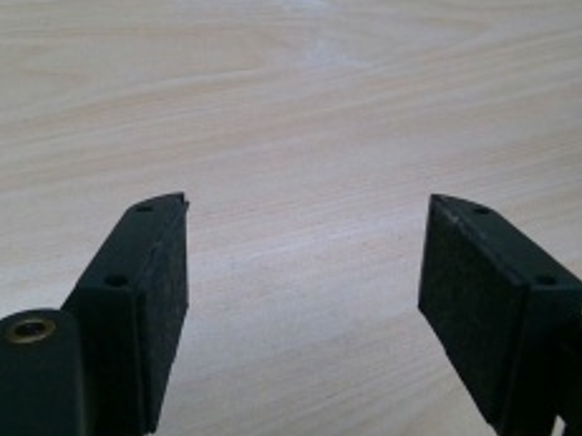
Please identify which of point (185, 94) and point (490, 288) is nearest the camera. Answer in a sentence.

Pretty sure it's point (490, 288).

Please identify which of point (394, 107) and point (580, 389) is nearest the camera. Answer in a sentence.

Pretty sure it's point (580, 389).

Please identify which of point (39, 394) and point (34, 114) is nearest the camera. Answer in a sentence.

Pretty sure it's point (39, 394).

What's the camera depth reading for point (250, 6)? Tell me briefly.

Close to 10.4 inches.

